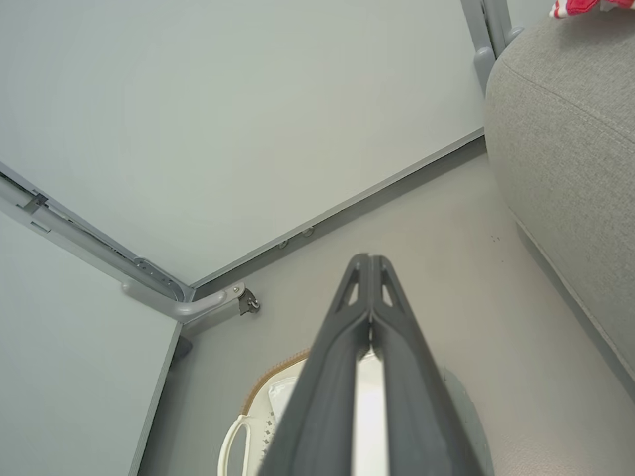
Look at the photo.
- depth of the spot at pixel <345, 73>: 26.8 inches.
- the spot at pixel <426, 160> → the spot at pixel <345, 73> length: 11.1 inches.
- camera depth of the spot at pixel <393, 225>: 32.6 inches.
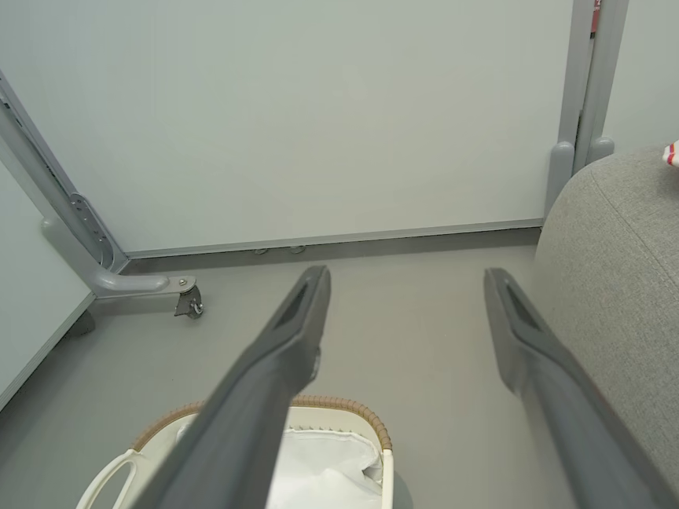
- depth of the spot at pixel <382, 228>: 33.6 inches.
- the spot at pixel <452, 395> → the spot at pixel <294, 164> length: 20.9 inches.
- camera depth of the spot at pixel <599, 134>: 25.4 inches.
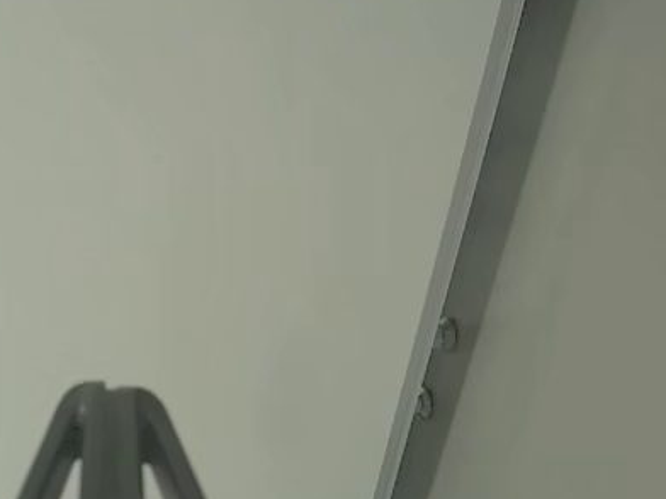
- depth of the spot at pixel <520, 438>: 36.3 inches.
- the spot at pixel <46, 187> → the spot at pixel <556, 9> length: 19.1 inches.
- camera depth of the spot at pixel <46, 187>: 28.7 inches.
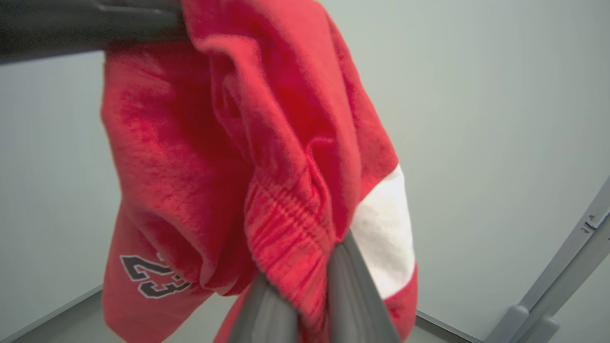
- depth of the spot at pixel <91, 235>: 21.7 inches.
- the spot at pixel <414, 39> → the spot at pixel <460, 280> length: 24.9 inches.
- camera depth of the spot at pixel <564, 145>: 17.8 inches.
